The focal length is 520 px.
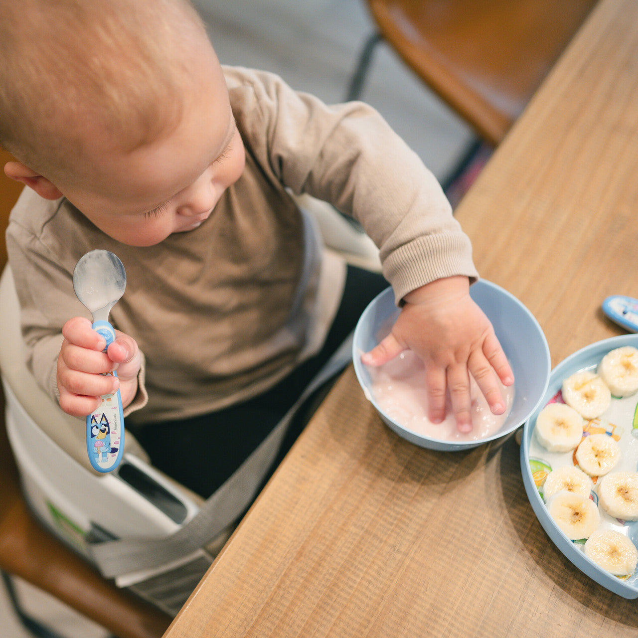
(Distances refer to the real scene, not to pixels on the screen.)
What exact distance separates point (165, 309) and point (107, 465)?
28 centimetres

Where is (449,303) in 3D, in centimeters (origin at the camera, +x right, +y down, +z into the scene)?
(14, -2, 54)

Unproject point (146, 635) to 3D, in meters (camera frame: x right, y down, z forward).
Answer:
(-0.24, 0.44, 0.72)

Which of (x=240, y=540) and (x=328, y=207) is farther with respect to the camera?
(x=328, y=207)

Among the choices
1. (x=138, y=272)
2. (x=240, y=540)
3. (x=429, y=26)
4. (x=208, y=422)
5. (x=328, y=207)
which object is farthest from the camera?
(x=429, y=26)

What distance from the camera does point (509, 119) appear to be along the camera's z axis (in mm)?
1196

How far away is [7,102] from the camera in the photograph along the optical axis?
390mm

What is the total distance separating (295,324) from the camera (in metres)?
0.84

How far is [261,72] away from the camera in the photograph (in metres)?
0.65

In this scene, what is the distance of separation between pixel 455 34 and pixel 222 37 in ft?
3.41

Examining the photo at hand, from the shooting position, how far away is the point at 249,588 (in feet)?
1.51

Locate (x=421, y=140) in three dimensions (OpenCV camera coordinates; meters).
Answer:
(0.36, -0.62, 1.80)

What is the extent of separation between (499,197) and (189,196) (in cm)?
39

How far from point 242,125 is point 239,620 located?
52 centimetres

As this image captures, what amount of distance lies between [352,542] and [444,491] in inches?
3.9

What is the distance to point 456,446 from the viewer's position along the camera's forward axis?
47 centimetres

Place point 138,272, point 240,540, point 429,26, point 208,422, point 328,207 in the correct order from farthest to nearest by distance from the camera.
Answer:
point 429,26 → point 328,207 → point 208,422 → point 138,272 → point 240,540

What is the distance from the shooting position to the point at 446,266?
0.54 meters

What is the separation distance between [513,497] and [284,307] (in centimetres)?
45

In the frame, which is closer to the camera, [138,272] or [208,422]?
[138,272]

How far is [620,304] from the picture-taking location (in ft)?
1.88

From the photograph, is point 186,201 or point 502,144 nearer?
point 186,201

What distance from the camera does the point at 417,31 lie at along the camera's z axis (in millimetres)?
1305
